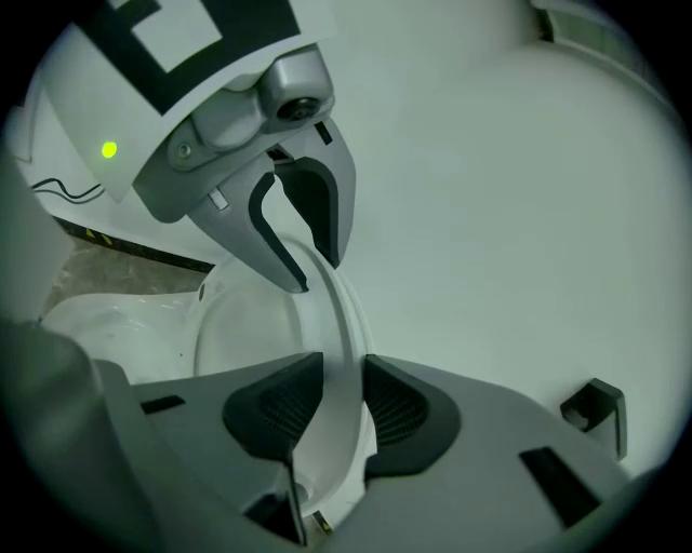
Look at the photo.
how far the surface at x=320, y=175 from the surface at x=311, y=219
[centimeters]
4.5 cm
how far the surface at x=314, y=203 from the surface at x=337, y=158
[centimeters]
4.2 cm
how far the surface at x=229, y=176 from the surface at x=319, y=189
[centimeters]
6.3 cm
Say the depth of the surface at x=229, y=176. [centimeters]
6.3 cm
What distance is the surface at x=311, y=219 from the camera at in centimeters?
13.6 cm
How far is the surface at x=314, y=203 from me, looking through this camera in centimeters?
12.4 cm
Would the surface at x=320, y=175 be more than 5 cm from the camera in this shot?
Yes
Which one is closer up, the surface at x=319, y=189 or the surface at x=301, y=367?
The surface at x=301, y=367
